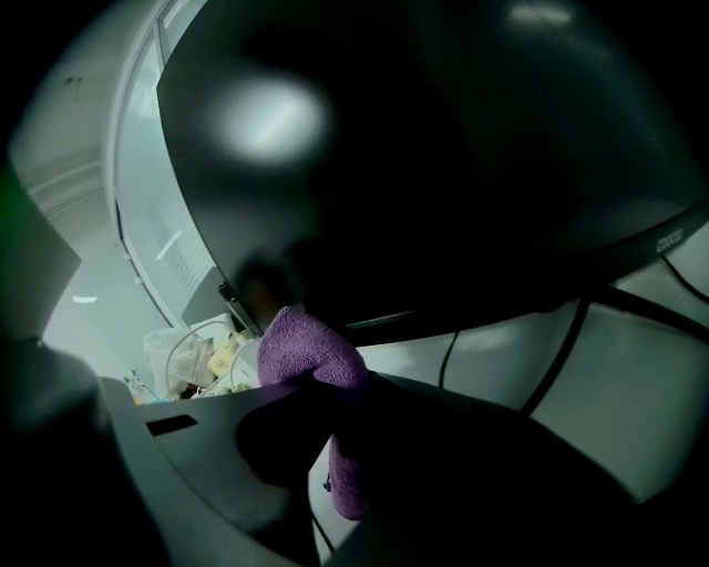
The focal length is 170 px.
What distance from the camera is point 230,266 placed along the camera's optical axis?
0.364 feet

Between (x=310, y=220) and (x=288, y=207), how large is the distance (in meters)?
0.014

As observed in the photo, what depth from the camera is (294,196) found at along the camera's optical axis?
0.073m

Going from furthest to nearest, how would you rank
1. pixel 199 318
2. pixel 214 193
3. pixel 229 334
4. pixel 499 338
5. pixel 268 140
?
pixel 199 318, pixel 229 334, pixel 499 338, pixel 214 193, pixel 268 140

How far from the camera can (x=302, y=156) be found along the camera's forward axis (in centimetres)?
6.2

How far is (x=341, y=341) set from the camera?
0.321ft

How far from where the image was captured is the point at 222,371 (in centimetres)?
35.2

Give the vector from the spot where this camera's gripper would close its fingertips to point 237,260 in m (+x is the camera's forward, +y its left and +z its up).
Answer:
(-0.001, 0.077, 0.069)

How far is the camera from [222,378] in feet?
1.136

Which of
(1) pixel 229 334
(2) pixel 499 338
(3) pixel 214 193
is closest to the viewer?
(3) pixel 214 193

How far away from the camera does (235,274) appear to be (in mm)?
113

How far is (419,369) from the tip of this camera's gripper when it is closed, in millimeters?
117

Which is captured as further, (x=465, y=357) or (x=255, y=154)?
(x=465, y=357)

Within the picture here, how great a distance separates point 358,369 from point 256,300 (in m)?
0.092

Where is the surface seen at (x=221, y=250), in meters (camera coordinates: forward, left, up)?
(0.107, 0.102, 0.025)

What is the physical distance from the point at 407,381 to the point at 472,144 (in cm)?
10.9

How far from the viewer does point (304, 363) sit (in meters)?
0.090

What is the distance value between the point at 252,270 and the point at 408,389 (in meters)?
0.119

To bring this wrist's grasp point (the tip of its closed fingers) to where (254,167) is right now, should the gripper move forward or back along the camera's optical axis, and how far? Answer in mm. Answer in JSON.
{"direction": "back", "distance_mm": 36}

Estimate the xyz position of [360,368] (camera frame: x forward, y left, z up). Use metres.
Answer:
(0.093, -0.003, -0.050)

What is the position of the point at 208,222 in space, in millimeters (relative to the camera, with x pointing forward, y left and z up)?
(97, 108, 45)

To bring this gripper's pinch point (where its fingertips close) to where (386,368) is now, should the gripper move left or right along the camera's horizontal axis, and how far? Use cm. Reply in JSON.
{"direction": "right", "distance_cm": 4.7}

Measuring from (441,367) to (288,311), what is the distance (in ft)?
0.550

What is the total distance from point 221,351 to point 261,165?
48.1 cm

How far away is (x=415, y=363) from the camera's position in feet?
0.602

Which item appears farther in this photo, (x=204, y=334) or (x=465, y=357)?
(x=204, y=334)
